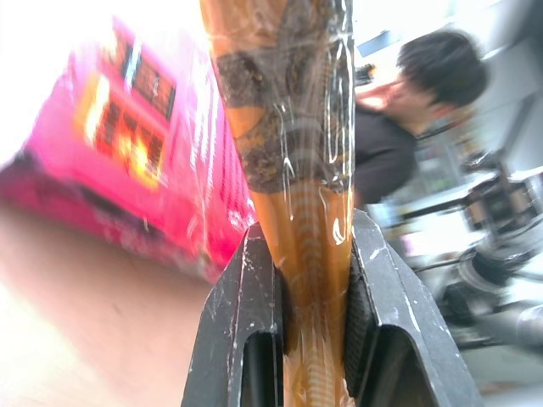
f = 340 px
Query: What's the spatial distance between the person located at <416, 111> and the book located at <293, 127>? (Unit: cm)
Result: 97.2 centimeters
Query: how far is the spot at <410, 138> from the spot at <323, 253> in real life
(Unit: cm)
Result: 96.2 centimeters
Query: Straight-line distance, the spot at <447, 104> to the spot at <394, 276>? (Unit: cm)
Result: 98.9 centimeters
Query: Tell me the distance from the camera to the spot at <414, 103>. (Unit: cm)
Result: 90.1 centimeters
Query: Estimate depth: the book located at <293, 127>. (Unit: cm)
Result: 5.5 centimeters
Query: Now determine: the person located at <416, 111> or the spot at <323, 253>, which is farther from the camera?
Result: the person located at <416, 111>
Query: Estimate the camera's range to the spot at <376, 163>. (Unit: cm)
Result: 90.9 centimeters
